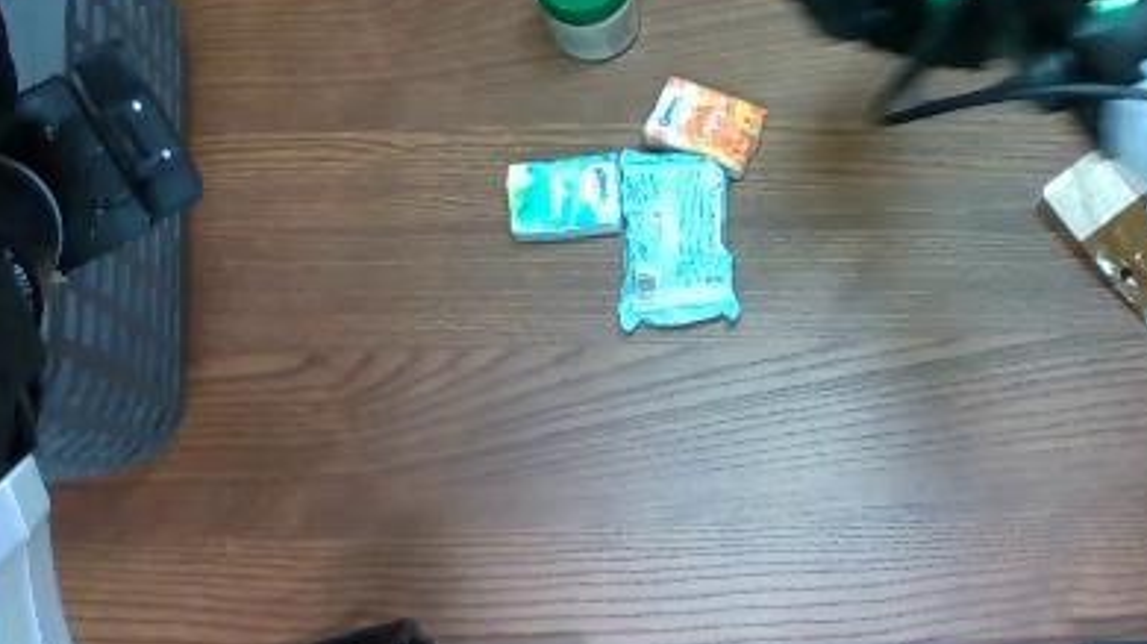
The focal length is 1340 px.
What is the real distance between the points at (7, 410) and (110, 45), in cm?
19.3
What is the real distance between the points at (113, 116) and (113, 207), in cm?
3.7
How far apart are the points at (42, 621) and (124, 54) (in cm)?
23.0
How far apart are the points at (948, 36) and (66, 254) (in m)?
0.404
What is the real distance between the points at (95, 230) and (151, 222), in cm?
1.9
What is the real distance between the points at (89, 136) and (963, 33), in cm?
38.8
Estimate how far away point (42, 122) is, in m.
0.482
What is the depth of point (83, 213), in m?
0.493
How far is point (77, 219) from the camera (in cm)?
49.3
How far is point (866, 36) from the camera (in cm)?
68.5
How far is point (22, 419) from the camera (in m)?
0.365
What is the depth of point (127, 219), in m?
0.500
